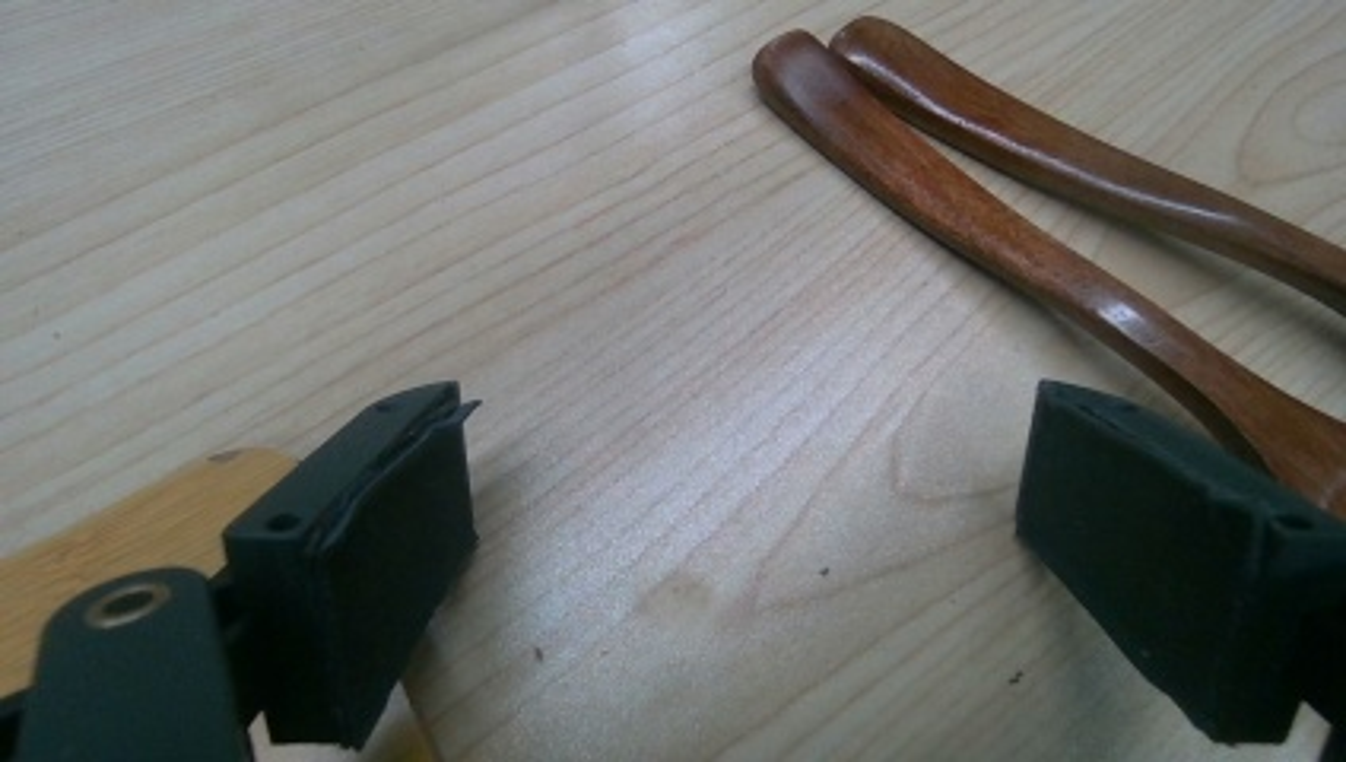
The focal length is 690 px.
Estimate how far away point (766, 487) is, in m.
0.105
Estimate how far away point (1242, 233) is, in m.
0.114
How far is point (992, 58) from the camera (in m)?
0.150
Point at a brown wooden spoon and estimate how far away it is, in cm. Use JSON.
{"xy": [1026, 144], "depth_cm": 12.8}
